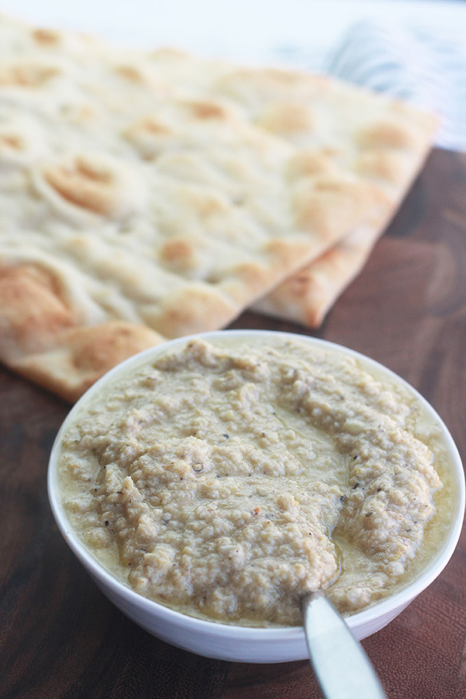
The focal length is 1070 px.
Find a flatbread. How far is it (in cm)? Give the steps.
Pixel: (321, 281)
Edges: (273, 316), (378, 234)
Span in the image = sqrt((378 - 273)^2 + (316 - 234)^2) = 133 px
True span: about 5.3 cm
Distance = focal length * true span / span in the image = 1070 * 5.3 / 133 = 42.6 cm
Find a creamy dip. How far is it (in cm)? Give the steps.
Pixel: (254, 479)
Edges: (59, 470), (447, 487)
Span in the image = sqrt((447 - 59)^2 + (487 - 470)^2) = 388 px
True span: about 11.0 cm
Distance = focal length * true span / span in the image = 1070 * 11.0 / 388 = 30.3 cm
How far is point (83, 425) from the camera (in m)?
0.32
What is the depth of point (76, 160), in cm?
46.5
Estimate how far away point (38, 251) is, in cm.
42.1
